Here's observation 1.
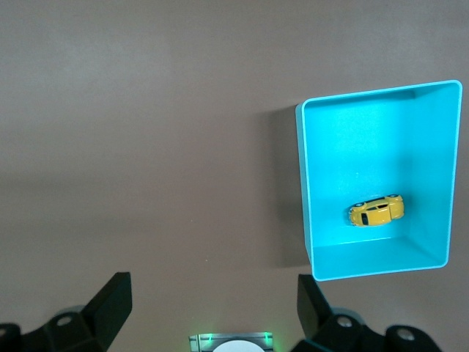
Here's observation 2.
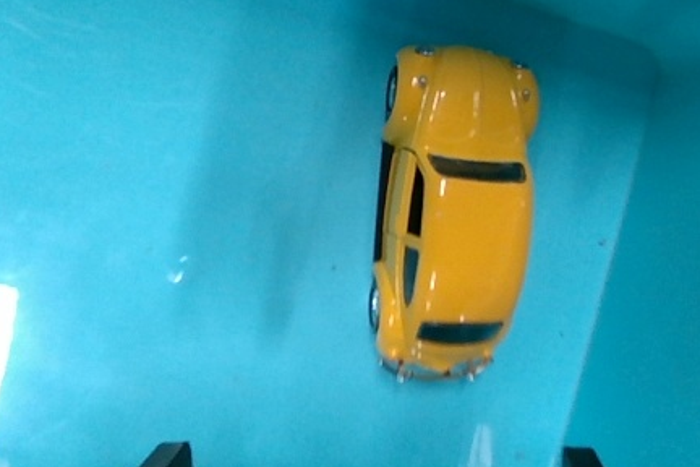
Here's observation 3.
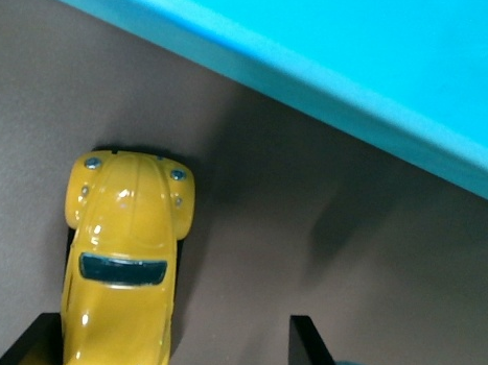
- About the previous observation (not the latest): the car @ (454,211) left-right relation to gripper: Right.
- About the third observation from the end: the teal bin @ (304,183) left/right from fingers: 13.4 centimeters to the right.
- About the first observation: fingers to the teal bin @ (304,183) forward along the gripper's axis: 33.8 centimeters.
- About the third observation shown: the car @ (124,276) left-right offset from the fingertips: 1.8 centimeters to the left.
